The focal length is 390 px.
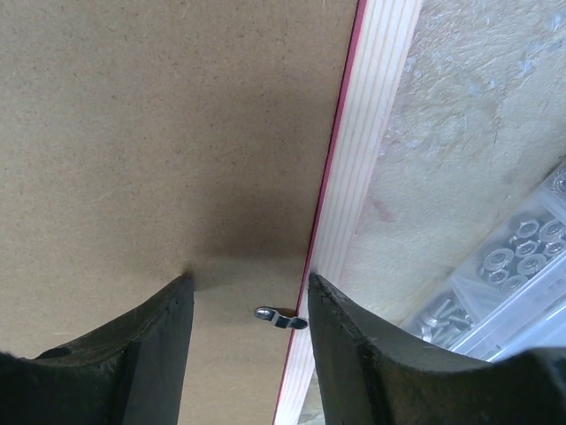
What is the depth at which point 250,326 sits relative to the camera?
0.177 m

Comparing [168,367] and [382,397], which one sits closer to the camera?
[382,397]

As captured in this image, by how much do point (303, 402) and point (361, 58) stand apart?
0.196 meters

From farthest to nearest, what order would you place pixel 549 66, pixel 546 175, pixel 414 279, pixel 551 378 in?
pixel 414 279
pixel 546 175
pixel 549 66
pixel 551 378

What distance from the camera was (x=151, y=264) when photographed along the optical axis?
0.147 metres

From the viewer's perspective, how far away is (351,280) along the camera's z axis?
18.4 cm

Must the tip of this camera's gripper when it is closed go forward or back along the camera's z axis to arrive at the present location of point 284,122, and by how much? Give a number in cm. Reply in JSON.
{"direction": "back", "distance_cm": 2.8}

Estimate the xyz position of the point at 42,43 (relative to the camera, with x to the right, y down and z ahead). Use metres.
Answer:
(-0.064, -0.044, 0.096)

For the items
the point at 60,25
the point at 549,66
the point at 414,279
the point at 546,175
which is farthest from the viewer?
the point at 414,279

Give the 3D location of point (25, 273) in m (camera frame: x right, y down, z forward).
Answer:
(-0.101, 0.024, 0.141)

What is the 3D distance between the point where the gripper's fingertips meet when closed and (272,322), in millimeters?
31

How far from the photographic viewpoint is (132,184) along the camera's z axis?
0.125m

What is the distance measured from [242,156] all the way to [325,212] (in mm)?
38

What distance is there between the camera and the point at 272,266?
0.156 meters

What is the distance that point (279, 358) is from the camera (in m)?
0.194

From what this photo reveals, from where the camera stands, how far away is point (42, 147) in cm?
11.2

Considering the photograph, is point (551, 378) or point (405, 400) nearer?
point (551, 378)

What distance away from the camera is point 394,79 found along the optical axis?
0.392ft

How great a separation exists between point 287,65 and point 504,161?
0.097 meters

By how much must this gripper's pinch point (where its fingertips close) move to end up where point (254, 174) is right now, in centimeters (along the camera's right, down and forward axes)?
(0.3, -4.1, -1.8)

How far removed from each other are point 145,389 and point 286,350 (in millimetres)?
122

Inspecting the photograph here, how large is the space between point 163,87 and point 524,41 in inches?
4.48

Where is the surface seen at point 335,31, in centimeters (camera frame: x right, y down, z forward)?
(1.4, -4.9, 10.6)

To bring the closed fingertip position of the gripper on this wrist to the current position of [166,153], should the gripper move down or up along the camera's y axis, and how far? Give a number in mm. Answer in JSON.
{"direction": "up", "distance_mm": 47}

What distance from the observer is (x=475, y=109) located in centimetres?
13.9

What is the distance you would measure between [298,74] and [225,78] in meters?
0.021

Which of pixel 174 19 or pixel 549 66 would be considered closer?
pixel 174 19
